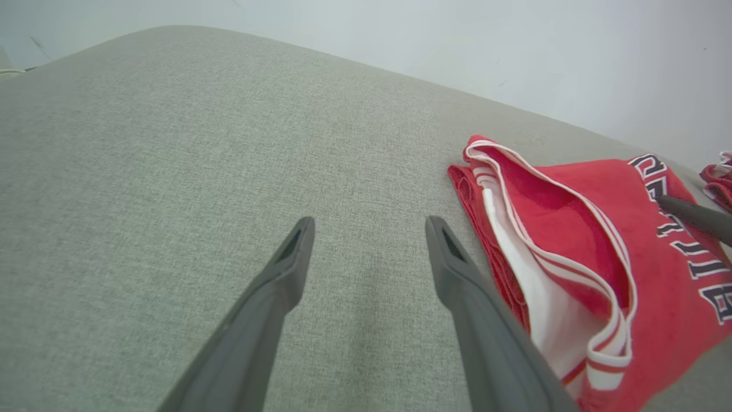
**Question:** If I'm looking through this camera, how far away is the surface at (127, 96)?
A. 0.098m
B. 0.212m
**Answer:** B. 0.212m

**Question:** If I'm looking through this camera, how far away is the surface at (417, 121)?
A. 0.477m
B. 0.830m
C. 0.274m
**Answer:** C. 0.274m

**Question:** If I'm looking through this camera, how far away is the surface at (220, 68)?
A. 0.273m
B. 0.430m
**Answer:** A. 0.273m

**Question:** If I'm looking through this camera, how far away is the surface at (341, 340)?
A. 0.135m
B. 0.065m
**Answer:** A. 0.135m

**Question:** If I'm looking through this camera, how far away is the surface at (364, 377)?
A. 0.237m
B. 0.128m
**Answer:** B. 0.128m

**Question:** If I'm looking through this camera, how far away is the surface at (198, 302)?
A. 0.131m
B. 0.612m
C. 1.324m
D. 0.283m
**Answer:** A. 0.131m

